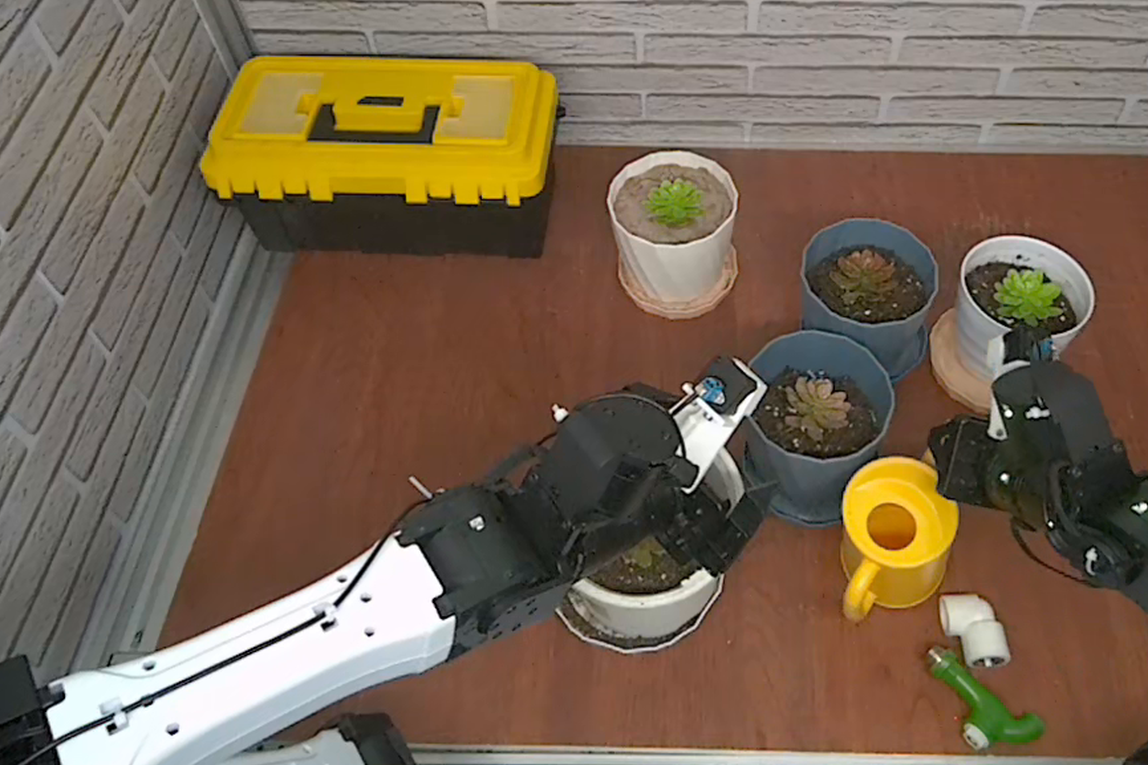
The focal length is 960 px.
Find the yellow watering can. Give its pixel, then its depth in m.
(893, 545), 0.788 m
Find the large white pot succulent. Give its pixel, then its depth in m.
(639, 599), 0.734 m
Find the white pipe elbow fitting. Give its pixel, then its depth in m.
(984, 636), 0.826 m
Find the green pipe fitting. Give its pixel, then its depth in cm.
(989, 719), 80.1 cm
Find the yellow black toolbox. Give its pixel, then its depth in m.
(454, 158), 1.024 m
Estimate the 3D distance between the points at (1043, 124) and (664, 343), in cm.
58.8
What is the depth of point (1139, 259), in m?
1.135
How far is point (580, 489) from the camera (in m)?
0.553
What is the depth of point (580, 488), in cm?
56.1
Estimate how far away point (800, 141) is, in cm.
126.2
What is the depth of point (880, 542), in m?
0.791
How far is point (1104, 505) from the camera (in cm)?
63.8
